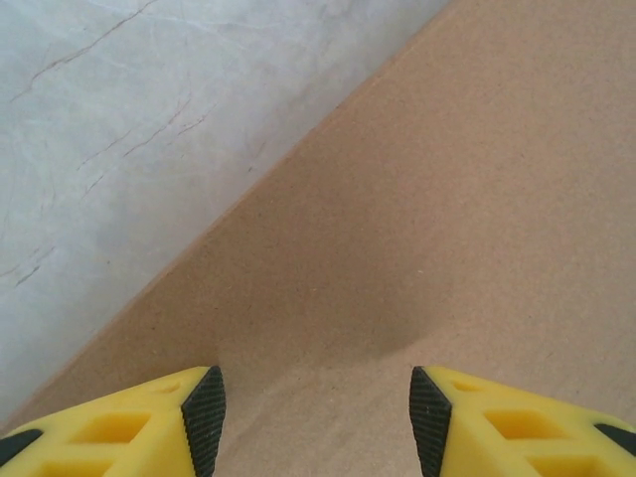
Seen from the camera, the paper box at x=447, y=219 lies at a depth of 133 mm.
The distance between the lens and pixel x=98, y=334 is 135 mm.
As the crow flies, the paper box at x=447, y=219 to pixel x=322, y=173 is 47 mm.
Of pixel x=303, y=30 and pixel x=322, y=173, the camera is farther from pixel x=303, y=30.
